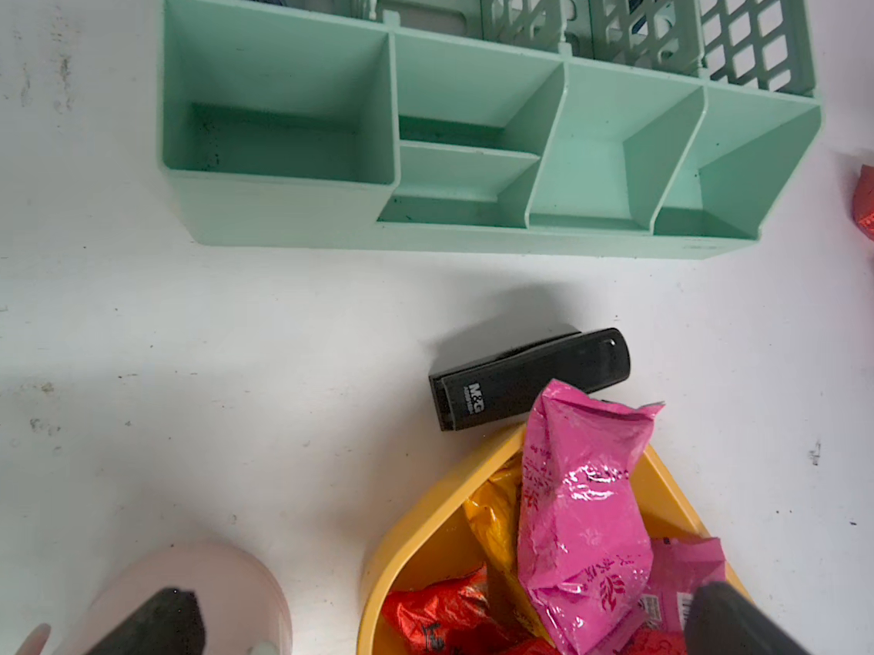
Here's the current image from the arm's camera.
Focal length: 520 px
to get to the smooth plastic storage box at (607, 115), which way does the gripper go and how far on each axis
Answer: right 87 mm, up 52 mm and forward 237 mm
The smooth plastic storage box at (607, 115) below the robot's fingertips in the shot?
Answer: no
